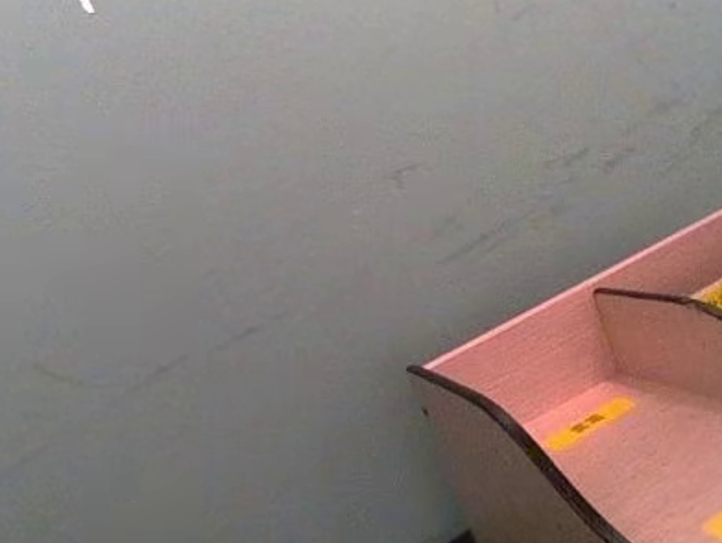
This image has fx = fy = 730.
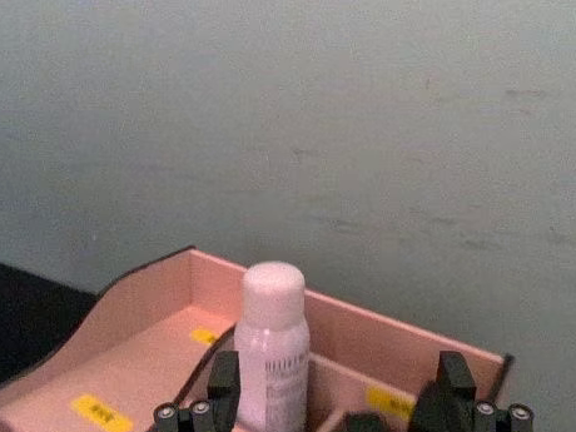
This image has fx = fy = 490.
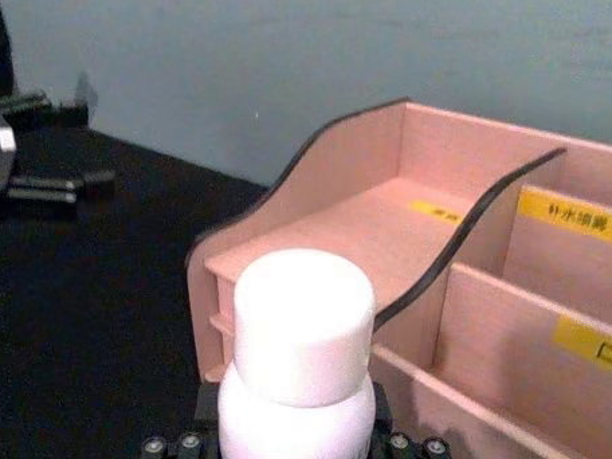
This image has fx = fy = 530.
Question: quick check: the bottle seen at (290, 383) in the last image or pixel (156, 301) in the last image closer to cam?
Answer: The bottle seen at (290, 383) in the last image.

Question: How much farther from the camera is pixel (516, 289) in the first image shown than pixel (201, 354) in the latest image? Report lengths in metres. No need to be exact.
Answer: 0.15 meters.

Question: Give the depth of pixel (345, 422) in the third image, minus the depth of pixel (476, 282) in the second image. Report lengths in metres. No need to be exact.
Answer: -0.28 meters.

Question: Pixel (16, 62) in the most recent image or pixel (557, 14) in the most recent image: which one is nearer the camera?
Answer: Pixel (557, 14) in the most recent image.

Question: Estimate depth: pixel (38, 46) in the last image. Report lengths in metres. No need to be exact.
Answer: 0.77 meters.

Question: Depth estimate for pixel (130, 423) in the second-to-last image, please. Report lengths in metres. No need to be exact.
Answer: 0.31 meters.

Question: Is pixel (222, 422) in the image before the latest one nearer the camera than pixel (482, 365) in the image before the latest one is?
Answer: Yep.

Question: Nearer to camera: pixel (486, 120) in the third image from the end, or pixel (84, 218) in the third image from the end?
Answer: Pixel (84, 218) in the third image from the end.

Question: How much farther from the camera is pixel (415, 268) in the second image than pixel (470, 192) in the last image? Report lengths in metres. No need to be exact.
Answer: 0.07 meters.

